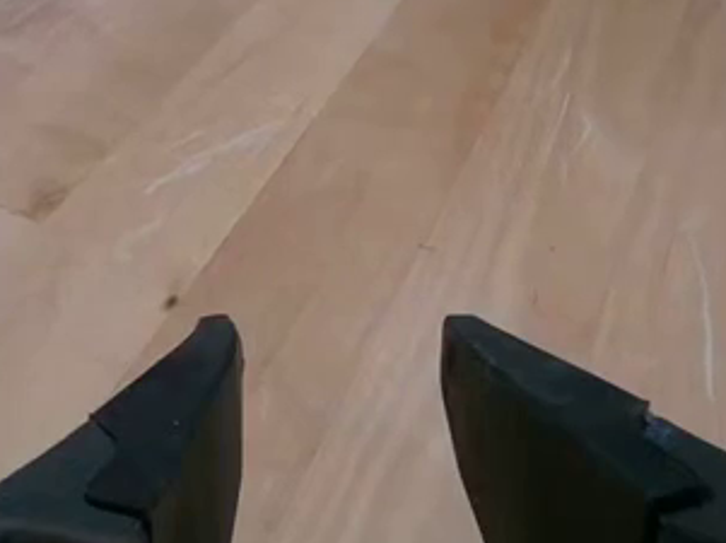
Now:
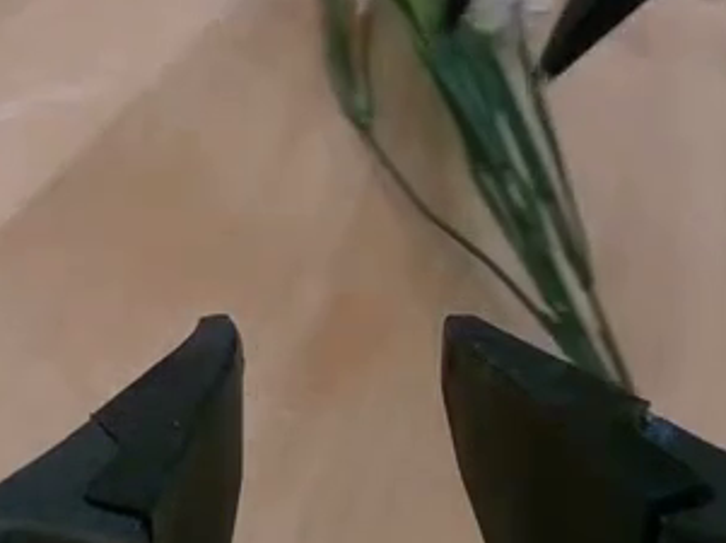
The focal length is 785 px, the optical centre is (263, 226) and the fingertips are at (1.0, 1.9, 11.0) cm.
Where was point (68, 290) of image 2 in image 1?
[269, 323]
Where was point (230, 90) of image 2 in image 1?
[394, 110]
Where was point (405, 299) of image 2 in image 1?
[606, 291]
